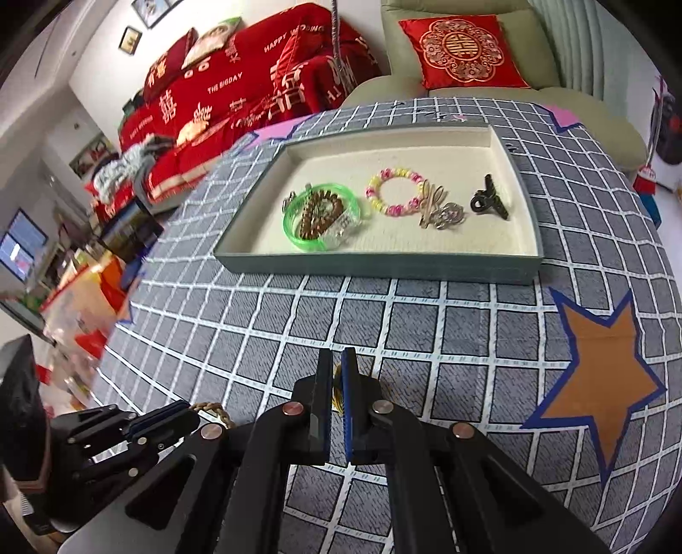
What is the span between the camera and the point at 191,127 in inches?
52.16

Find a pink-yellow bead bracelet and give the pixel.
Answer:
(394,191)

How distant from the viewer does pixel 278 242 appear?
0.885 feet

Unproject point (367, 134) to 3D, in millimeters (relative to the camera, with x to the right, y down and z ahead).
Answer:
(44, -203, 295)

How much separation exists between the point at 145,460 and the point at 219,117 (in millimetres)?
1898

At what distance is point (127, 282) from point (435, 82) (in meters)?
1.136

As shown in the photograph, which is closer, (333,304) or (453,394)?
(453,394)

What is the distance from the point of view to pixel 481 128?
234 millimetres

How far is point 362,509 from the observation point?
0.123m

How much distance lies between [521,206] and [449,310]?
0.115 metres

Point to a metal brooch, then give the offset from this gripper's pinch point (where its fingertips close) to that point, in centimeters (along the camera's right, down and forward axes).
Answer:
(448, 215), offset (9.8, -10.2, 7.7)

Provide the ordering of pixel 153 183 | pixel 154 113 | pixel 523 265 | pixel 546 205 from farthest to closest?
pixel 154 113, pixel 153 183, pixel 546 205, pixel 523 265

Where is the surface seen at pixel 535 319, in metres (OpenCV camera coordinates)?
(0.144, 0.020, 0.146)

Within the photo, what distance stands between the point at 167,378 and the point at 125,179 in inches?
95.50

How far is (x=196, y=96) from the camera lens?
50.30 inches

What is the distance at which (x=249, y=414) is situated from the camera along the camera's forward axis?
0.182 meters

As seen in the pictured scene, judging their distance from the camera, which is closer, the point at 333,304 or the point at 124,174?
the point at 333,304

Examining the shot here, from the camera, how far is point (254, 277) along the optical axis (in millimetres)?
259

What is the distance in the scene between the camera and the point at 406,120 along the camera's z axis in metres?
0.338
